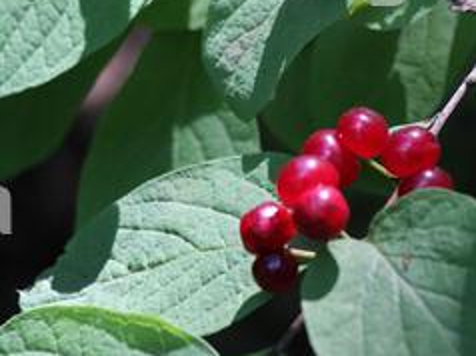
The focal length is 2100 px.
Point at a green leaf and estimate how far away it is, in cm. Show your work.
Location: (169, 249)
Edges: (25, 309), (271, 197)
Size in pixels = √((271 - 25)² + (309 - 197)²) = 270 px
Real size ≈ 3.5 cm
Depth = focal length × real size / size in pixels = 2100 × 3.5 / 270 = 27.2 cm
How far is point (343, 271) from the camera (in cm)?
25.0
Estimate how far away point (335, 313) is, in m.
0.24
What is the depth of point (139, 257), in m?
0.27
